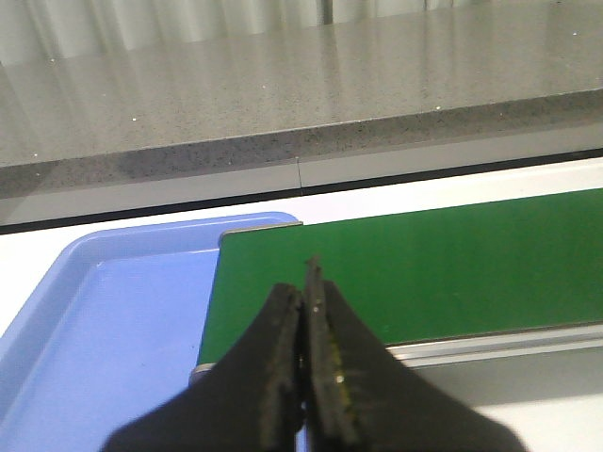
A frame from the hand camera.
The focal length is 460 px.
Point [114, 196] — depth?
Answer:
23.8 inches
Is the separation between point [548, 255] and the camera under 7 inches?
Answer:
Nope
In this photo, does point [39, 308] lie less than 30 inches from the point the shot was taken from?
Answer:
Yep
